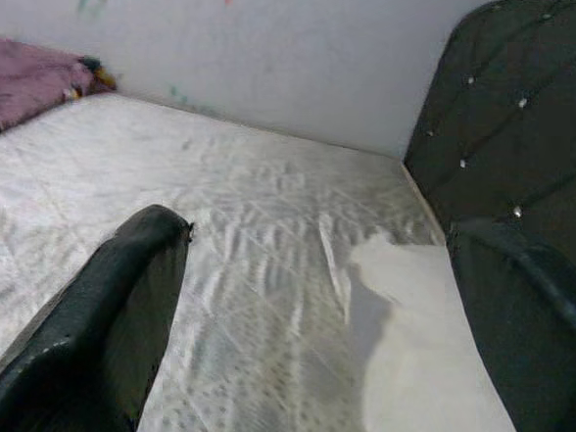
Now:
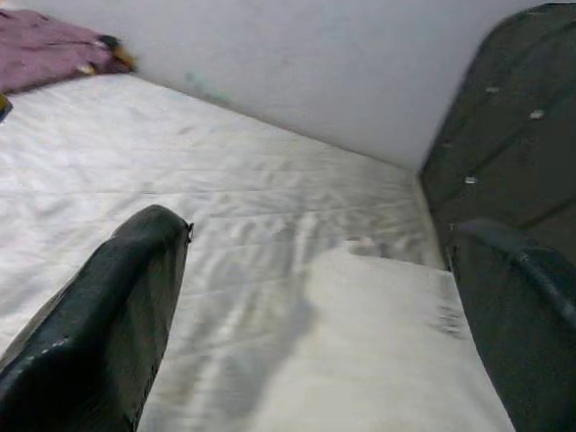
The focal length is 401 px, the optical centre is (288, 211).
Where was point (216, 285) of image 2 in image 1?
[271, 289]
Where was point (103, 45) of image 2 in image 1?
[83, 67]
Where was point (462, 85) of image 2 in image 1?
[437, 76]
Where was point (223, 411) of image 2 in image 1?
[318, 398]
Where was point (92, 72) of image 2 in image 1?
[77, 96]
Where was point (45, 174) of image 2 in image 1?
[78, 206]
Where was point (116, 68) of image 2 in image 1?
[98, 89]
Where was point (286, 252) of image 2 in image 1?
[317, 250]
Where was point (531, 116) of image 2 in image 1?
[516, 104]
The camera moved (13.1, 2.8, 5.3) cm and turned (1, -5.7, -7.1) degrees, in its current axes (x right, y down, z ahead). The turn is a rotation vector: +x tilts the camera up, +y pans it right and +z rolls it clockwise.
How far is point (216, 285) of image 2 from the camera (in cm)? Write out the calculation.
Same point in image 1: (271, 289)
Lens distortion: small
Without the rotation = (271, 289) rotated by (-1, 5.7, 7.1) degrees = (301, 296)
Disparity in x = 301 - 216 = 85 px
Pixels from centre = 301 - 288 = 13 px
Depth = (focal length × move right - pixels from centre × move ahead) / disparity = (401 × 13.1 - 13 × 5.3) / 85 = (5253.1 - 68.9) / 85 = 5184.2 / 85 = 61.0 cm
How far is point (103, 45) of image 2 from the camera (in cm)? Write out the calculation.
Same point in image 1: (83, 67)
Lens distortion: small
Without the rotation = (83, 67) rotated by (-1, 5.7, 7.1) degrees = (150, 60)
Disparity in x = 150 - 103 = 47 px
Pixels from centre = 150 - 288 = -138 px
Depth = (focal length × move right - pixels from centre × move ahead) / disparity = (401 × 13.1 - (-138) × 5.3) / 47 = (5253.1 - (-731.4)) / 47 = 5984.5 / 47 = 127.3 cm
